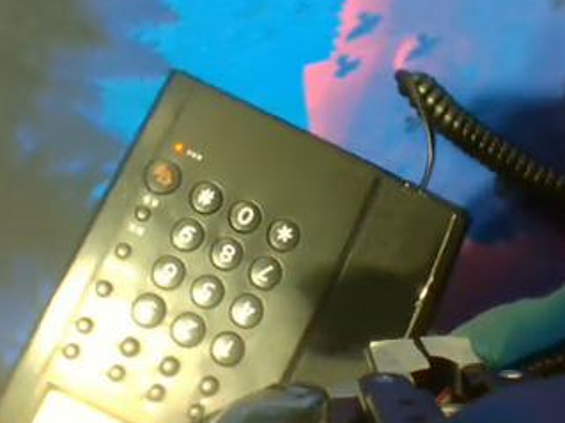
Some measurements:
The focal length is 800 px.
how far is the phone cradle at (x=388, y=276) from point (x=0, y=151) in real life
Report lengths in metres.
0.185
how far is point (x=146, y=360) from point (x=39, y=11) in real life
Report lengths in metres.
0.164
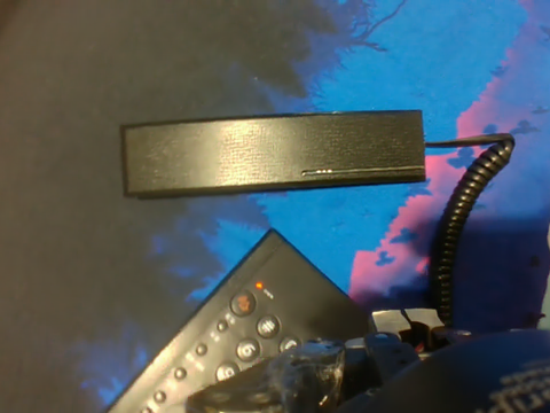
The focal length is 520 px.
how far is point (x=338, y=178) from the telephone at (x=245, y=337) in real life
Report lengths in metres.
0.112
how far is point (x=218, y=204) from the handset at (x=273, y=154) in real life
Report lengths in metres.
0.059
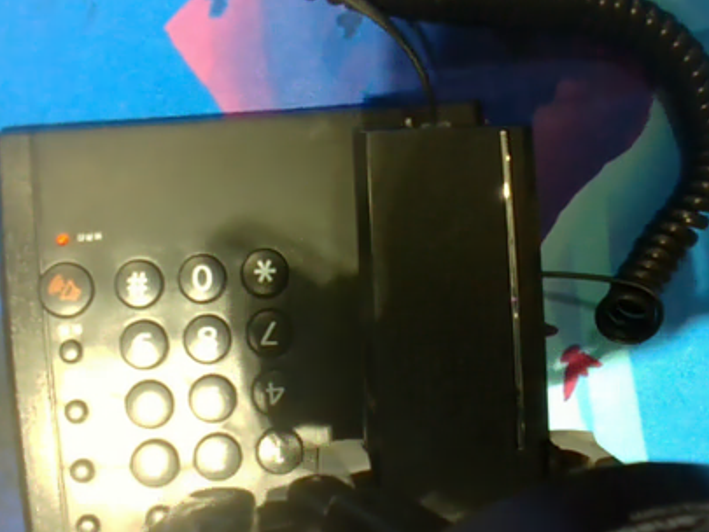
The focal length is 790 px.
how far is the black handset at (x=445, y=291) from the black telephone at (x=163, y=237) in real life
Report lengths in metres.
0.092
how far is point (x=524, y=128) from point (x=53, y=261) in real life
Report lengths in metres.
0.135
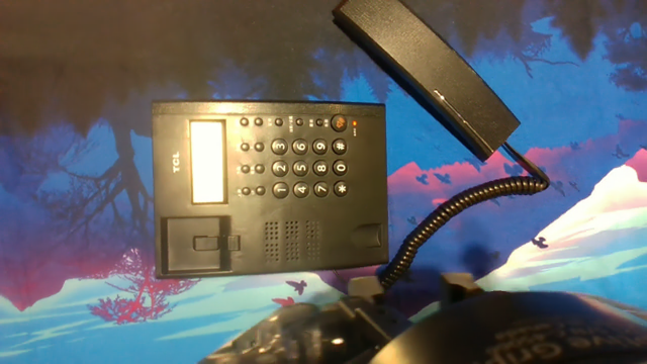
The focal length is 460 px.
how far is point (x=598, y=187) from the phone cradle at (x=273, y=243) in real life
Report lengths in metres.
0.307
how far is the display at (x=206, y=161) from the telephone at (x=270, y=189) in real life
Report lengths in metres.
0.057
